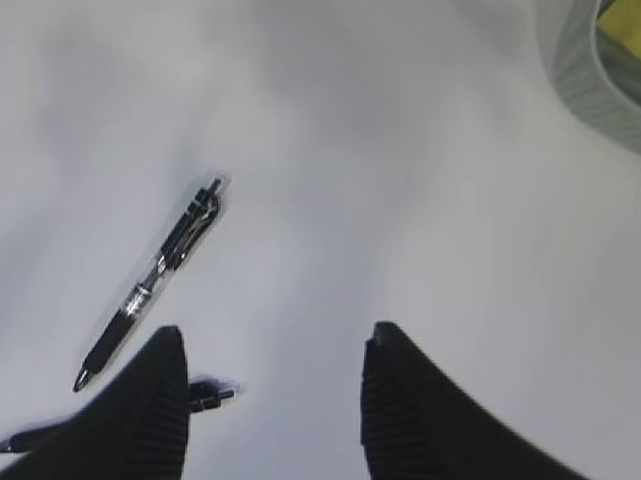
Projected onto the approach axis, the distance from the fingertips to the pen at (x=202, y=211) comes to 20.5 cm.
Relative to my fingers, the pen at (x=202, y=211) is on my left.
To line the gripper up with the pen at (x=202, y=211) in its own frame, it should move 3.4 cm to the left and 6.2 cm down.
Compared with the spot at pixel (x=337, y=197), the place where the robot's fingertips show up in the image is lower.
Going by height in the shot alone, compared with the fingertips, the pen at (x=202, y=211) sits higher.
